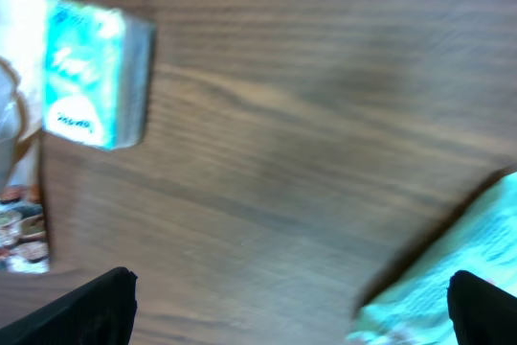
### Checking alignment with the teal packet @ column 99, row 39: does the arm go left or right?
Relative to the end effector, the teal packet @ column 99, row 39 falls on the left.

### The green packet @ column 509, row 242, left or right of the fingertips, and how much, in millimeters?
The side-to-side move that centers the gripper on the green packet @ column 509, row 242 is 97mm right.

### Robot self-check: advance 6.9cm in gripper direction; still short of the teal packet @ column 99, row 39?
Yes

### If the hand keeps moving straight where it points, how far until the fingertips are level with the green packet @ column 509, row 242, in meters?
The approach-axis offset between the TCP and the green packet @ column 509, row 242 is 0.045m.

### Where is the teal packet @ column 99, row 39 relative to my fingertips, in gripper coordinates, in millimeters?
The fingertips will meet the teal packet @ column 99, row 39 after a gripper-frame move of 106mm left, 67mm up and 103mm forward.

